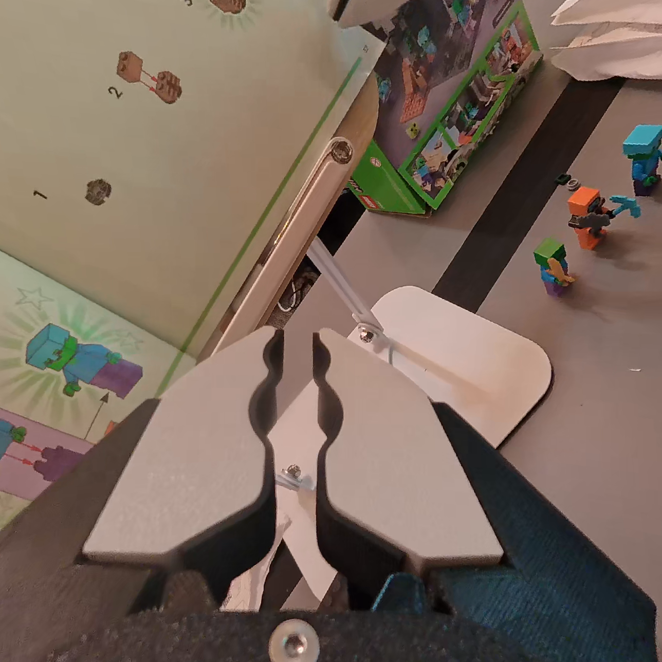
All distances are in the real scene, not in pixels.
Point (x=531, y=35) lies at a distance from point (x=198, y=381) of about 0.478 metres.
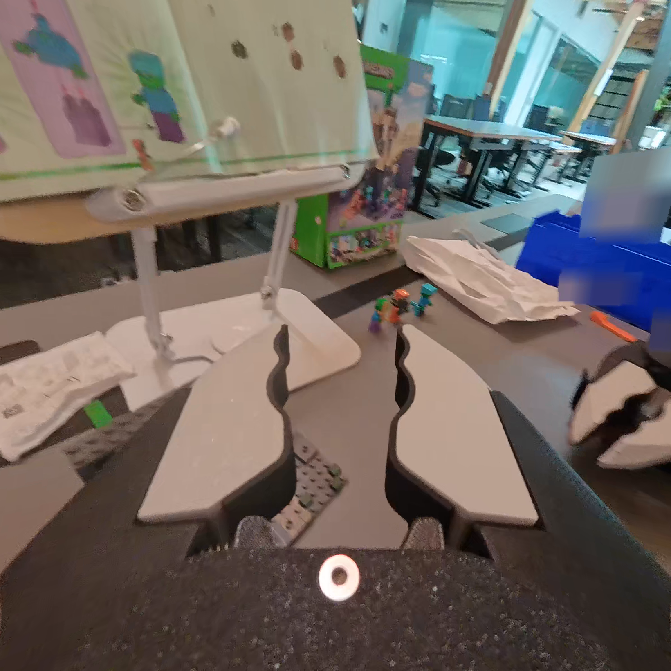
Point (x=565, y=431) lies at a distance from point (x=327, y=70) of about 0.404 metres.
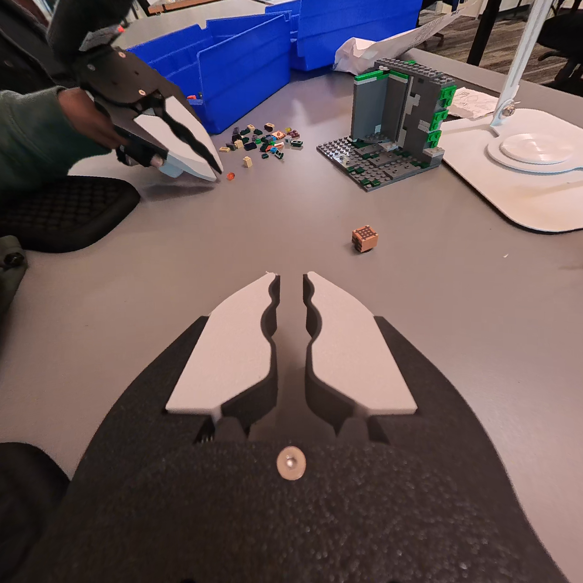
Point (x=582, y=498) lies at a distance from point (x=533, y=51) of about 4.188 metres.
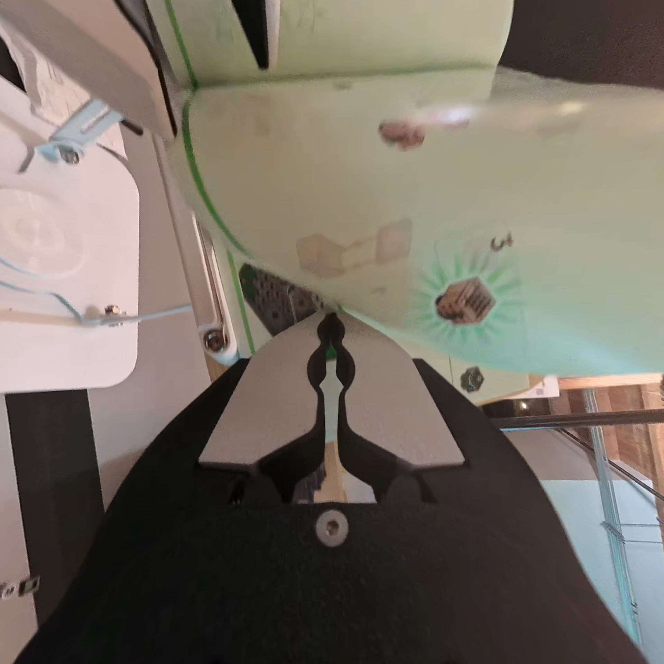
Point (x=222, y=138) lies at a distance from point (x=223, y=119) of about 0.007 metres.
